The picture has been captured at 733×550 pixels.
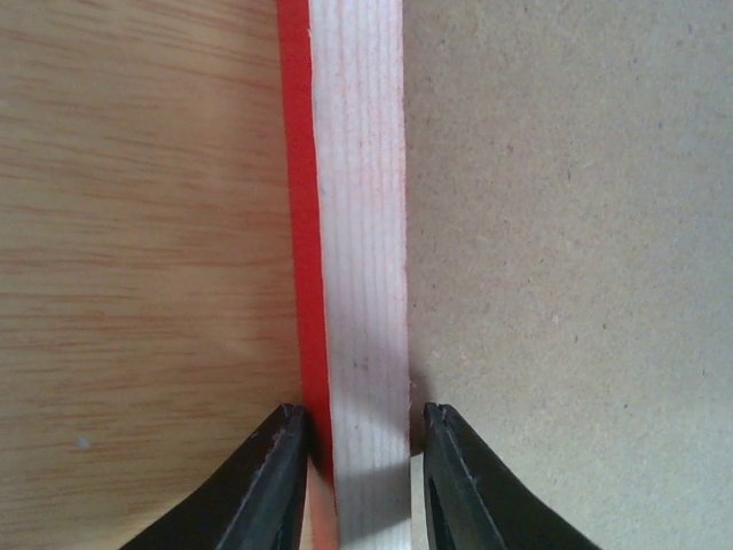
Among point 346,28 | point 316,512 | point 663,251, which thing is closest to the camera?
point 346,28

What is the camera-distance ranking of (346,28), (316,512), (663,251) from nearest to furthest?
(346,28) → (316,512) → (663,251)

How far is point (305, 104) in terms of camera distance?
0.074 m

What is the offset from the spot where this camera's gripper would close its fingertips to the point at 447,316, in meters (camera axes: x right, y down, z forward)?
(0.019, -0.024, 0.007)

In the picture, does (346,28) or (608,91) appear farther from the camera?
(608,91)

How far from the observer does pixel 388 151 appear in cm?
7.7

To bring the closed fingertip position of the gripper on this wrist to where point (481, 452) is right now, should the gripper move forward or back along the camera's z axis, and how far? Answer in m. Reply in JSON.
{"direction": "back", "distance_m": 0.024}

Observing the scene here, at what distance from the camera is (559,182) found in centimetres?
10.8

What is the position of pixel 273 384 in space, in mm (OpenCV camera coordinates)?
(-19, 24, 94)

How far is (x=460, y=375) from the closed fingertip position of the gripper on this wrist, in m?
0.027

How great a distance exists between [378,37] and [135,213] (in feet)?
0.168

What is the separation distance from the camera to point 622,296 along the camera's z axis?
121mm

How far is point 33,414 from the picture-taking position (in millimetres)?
78

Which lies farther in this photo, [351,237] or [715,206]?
[715,206]

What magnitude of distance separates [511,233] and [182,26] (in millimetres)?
79

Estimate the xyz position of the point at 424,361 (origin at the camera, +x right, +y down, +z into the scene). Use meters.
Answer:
(0.014, 0.020, 0.102)

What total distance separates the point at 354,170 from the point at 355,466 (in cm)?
5.4

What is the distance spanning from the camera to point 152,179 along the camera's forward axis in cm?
7.8

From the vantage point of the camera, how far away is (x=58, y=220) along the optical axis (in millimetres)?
74

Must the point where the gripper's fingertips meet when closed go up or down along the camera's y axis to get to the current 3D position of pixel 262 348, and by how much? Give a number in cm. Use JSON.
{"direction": "up", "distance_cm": 1.8}

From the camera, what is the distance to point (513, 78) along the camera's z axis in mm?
99

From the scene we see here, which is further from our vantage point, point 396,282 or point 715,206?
point 715,206

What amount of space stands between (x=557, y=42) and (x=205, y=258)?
9.1cm

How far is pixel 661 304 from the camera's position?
0.127m

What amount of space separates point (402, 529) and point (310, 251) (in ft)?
0.193

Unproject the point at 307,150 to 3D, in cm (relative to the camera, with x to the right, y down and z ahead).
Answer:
(-0.9, -2.0, 7.6)

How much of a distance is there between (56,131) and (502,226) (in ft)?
0.290
